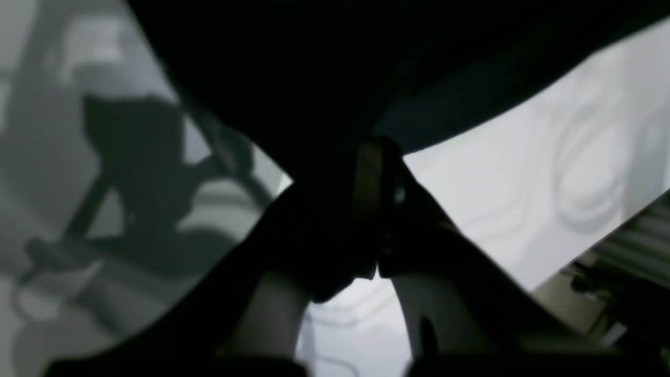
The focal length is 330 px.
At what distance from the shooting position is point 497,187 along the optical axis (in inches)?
11.03

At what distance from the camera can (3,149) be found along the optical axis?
0.626 ft

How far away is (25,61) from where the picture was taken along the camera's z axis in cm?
18.3

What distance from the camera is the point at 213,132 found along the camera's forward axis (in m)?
0.21

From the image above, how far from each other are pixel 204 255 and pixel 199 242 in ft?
0.03

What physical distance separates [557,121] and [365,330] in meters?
0.25

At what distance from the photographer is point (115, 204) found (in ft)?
0.70

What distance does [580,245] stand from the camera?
32.8 centimetres

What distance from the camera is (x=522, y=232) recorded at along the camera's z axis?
11.85 inches

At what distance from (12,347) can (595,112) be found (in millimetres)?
483

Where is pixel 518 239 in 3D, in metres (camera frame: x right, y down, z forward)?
(0.175, 0.048, 0.302)

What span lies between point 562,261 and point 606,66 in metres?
0.19

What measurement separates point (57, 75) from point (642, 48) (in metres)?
0.45

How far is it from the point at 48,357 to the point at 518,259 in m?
0.38

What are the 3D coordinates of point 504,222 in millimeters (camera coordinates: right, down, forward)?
(156, 31, 292)

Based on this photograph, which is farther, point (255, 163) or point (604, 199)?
point (604, 199)

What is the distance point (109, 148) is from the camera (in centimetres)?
20.3

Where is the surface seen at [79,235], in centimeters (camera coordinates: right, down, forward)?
(-15.7, 2.9, 21.2)

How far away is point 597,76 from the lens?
276 millimetres

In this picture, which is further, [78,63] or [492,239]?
[492,239]
